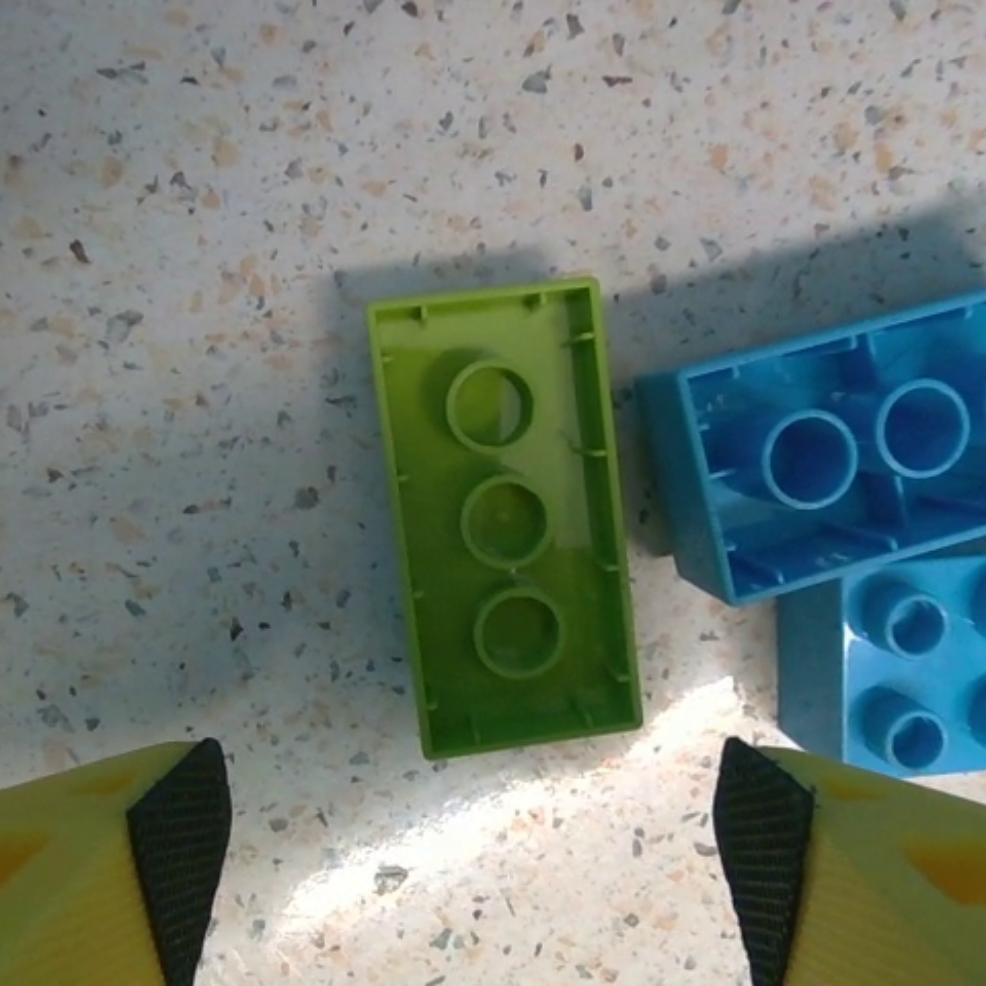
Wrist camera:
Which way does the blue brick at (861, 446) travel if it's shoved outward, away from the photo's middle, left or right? right
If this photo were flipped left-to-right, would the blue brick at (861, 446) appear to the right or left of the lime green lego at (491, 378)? left
